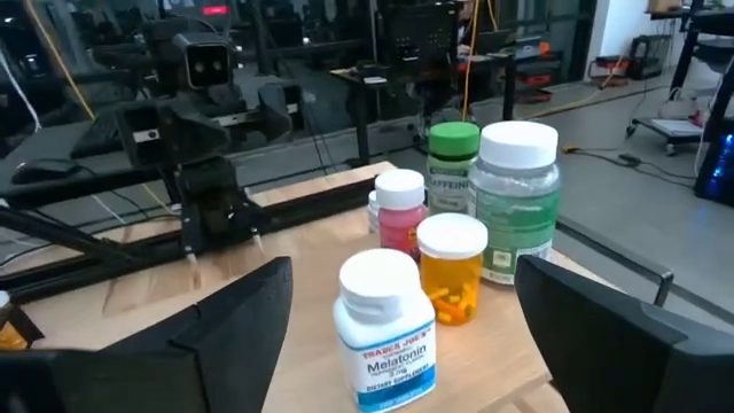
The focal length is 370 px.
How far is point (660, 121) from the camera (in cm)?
304.7
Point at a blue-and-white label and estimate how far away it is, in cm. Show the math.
Position in the image: (397, 369)
Edges: (351, 379), (435, 359)
Apparent size = sqrt((435 - 351)^2 + (379 - 359)^2) = 86 px
Physical size ≈ 4.7 cm
Depth = focal length * physical size / apparent size = 370 * 4.7 / 86 = 20.2 cm
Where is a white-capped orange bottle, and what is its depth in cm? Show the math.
Position in the image: (451, 267)
Edges: (449, 213), (464, 322)
Apparent size = sqrt((464 - 449)^2 + (322 - 213)^2) = 110 px
Physical size ≈ 7.6 cm
Depth = focal length * physical size / apparent size = 370 * 7.6 / 110 = 25.6 cm
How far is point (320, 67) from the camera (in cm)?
336.7
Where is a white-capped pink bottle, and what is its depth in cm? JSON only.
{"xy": [399, 215], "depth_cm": 28.6}
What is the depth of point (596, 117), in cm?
365.6
